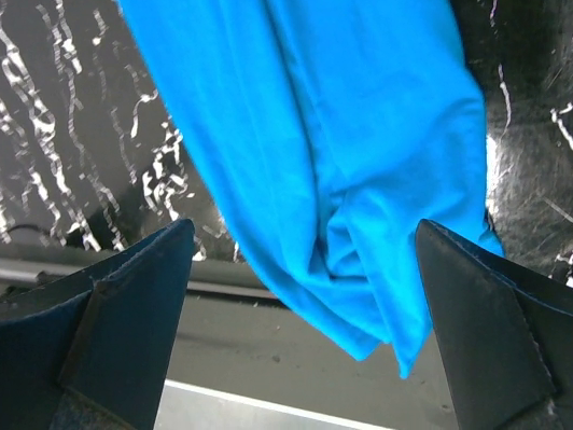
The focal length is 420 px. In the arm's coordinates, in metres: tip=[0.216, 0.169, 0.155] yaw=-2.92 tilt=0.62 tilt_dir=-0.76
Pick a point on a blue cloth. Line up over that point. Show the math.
Blue cloth: pixel (297, 36)
Going straight down, the gripper lands at: (386, 132)
Offset right in the picture ~ -0.058 m
Offset up in the picture ~ 0.058 m
Picture right, in the arm's axes = (cos(yaw), sin(yaw)) = (cos(-2.92), sin(-2.92)) = (-0.976, -0.220)
Picture up, in the arm's axes = (-sin(yaw), cos(yaw)) = (0.220, -0.976)
Move = offset right * picture right + offset up * picture up = -0.058 * (-0.976, -0.220) + 0.058 * (0.220, -0.976) = (0.069, -0.044) m
Goal = tip + move = (0.216, 0.169) + (0.069, -0.044) = (0.285, 0.125) m
Length of the move = sqrt(0.069**2 + (-0.044)**2) = 0.082 m
Lined up already (within 0.02 m)? 0.082 >= 0.02, so no
